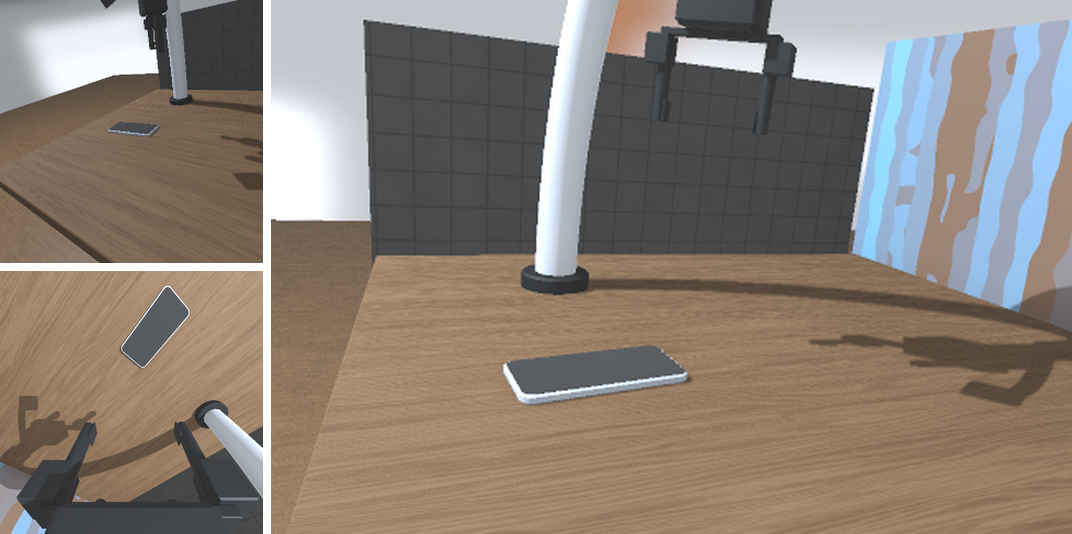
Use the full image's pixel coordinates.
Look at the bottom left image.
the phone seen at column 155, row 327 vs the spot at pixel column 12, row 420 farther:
the spot at pixel column 12, row 420
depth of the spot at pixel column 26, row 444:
451 millimetres
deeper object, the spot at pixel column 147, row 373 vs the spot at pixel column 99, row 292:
the spot at pixel column 147, row 373
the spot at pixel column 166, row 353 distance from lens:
325 millimetres
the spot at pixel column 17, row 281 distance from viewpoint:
259 millimetres
